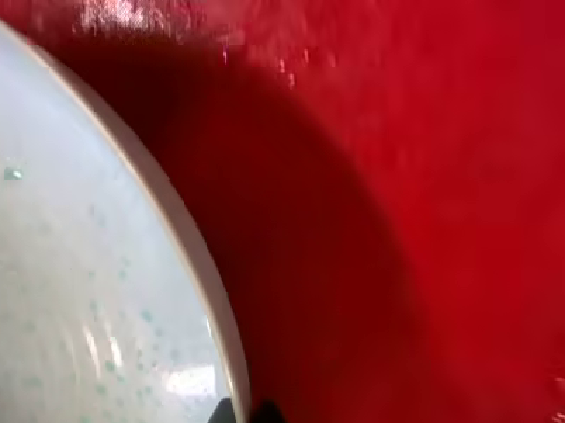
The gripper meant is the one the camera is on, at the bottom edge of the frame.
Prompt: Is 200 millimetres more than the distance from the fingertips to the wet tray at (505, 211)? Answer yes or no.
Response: yes

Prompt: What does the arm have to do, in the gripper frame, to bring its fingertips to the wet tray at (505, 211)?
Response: right 52 millimetres / up 40 millimetres / forward 15 millimetres

